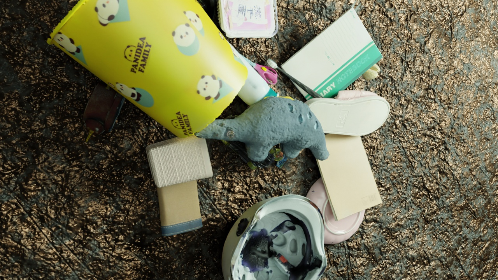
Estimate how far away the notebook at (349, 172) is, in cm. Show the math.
Edge pixels: (329, 133), (355, 213)
True size ≈ 21.2 cm
Size in pixels = sqrt((355 - 329)^2 + (213 - 133)^2) = 84 px
Focal length ≈ 360 px
Depth = focal length * true size / size in pixels = 360 * 21.2 / 84 = 90.9 cm
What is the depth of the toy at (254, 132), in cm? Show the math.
Edge pixels: (195, 134), (324, 133)
True size ≈ 26.8 cm
Size in pixels = sqrt((324 - 195)^2 + (134 - 133)^2) = 129 px
Depth = focal length * true size / size in pixels = 360 * 26.8 / 129 = 74.8 cm
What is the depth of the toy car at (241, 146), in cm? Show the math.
Edge pixels: (227, 117), (272, 163)
True size ≈ 14.4 cm
Size in pixels = sqrt((272 - 227)^2 + (163 - 117)^2) = 64 px
Depth = focal length * true size / size in pixels = 360 * 14.4 / 64 = 81.0 cm
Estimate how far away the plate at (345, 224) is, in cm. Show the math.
Edge pixels: (306, 196), (355, 232)
True size ≈ 15.8 cm
Size in pixels = sqrt((355 - 306)^2 + (232 - 196)^2) = 61 px
Depth = focal length * true size / size in pixels = 360 * 15.8 / 61 = 93.2 cm
